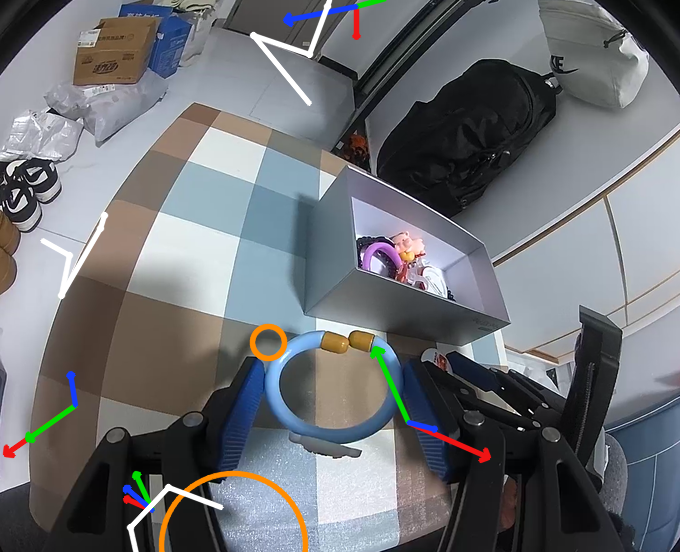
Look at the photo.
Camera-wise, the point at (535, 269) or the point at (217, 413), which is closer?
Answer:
Looks like the point at (217, 413).
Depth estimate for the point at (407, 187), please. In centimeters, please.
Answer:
56.1 cm from the camera.
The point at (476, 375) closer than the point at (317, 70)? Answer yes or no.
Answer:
yes
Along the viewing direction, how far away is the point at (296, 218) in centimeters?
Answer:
It's roughly 23.1 cm from the lens.
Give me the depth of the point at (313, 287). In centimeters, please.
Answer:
Looks like 18.8 cm.
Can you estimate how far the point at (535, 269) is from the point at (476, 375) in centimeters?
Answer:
My estimate is 45.0 cm.
